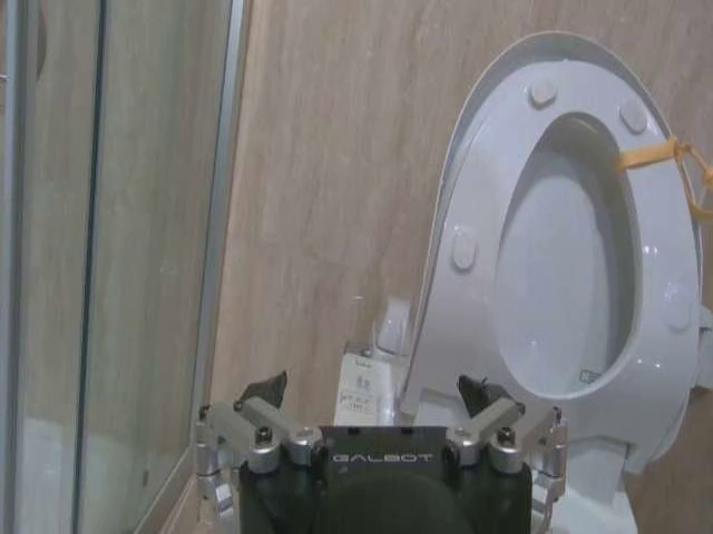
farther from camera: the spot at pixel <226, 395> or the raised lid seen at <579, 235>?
The spot at pixel <226, 395>
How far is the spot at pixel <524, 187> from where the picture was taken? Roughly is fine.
Approximately 55 centimeters
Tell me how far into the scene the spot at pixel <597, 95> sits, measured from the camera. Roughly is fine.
Approximately 50 centimeters
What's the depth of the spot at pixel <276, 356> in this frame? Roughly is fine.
Approximately 85 centimeters
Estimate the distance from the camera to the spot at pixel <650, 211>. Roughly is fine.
Approximately 49 centimeters
